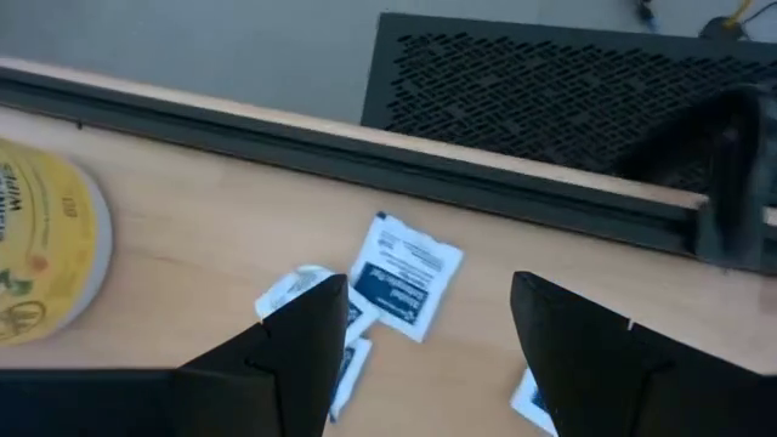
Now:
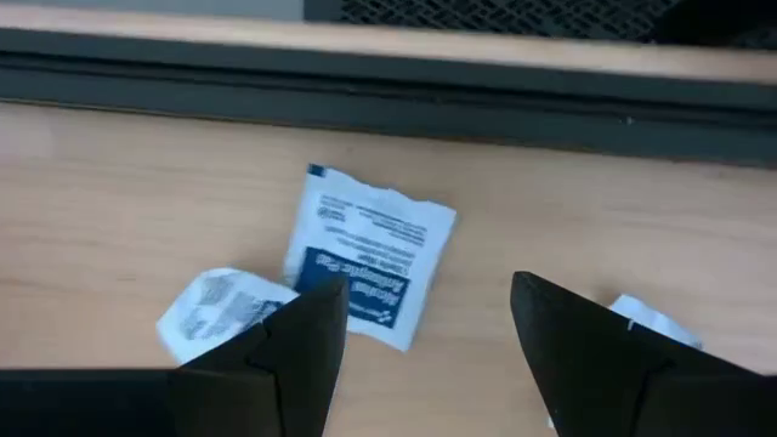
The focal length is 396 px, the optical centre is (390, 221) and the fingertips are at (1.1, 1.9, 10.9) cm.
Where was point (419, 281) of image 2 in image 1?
[434, 294]
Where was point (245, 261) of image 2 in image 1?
[326, 265]
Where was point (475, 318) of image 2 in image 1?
[471, 326]
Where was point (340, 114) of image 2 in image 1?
[404, 183]
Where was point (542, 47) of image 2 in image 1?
[539, 166]
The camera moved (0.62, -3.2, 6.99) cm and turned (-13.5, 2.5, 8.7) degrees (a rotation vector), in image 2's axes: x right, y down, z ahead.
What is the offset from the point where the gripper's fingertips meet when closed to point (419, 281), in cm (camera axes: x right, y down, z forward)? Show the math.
Same point in image 1: (434, 294)
Lens distortion: small
With the camera's turn undone = (434, 294) rotated by (13.5, -2.5, -8.7) degrees = (419, 194)
Shift in y = 194 − 281 = -87 px
Pixels from centre = 194 − 221 = -27 px
Depth = (focal length × move down − pixels from centre × move ahead) ÷ shift = (396 × (-3.2) − (-27) × 6.99) ÷ (-87) = (-1267.2 − (-188.73)) ÷ (-87) = -1078.47 ÷ (-87) = 12.4 cm
Right of the camera = (x − centre x) × depth ÷ focal length = (419 − 390) × 12.4 ÷ 396 = 0.9 cm
Down from the camera = (y − centre y) × depth ÷ focal length = (281 − 221) × 12.4 ÷ 396 = 1.9 cm
From the fingertips = (right, down, depth) − fingertips = (0.9, 1.9, 12.4) − (1.1, 1.9, 10.9) = (-0.2, 0.0, 1.5) cm
Between the fingers? maybe
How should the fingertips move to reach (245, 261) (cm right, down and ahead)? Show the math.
Same point in image 1: (326, 265)
Lens distortion: small
With the camera's turn undone = (326, 265) rotated by (13.5, -2.5, -8.7) degrees = (309, 182)
Shift in y = 182 − 261 = -79 px
Pixels from centre = 182 − 221 = -39 px
Depth = (focal length × move down − pixels from centre × move ahead) ÷ shift = (396 × (-3.2) − (-39) × 6.99) ÷ (-79) = (-1267.2 − (-272.61)) ÷ (-79) = -994.59 ÷ (-79) = 12.6 cm
Right of the camera = (x − centre x) × depth ÷ focal length = (245 − 390) × 12.6 ÷ 396 = -4.6 cm
Down from the camera = (y − centre y) × depth ÷ focal length = (261 − 221) × 12.6 ÷ 396 = 1.3 cm
From the fingertips = (right, down, depth) − fingertips = (-4.6, 1.3, 12.6) − (1.1, 1.9, 10.9) = (-5.7, -0.6, 1.7) cm
Between the fingers? no
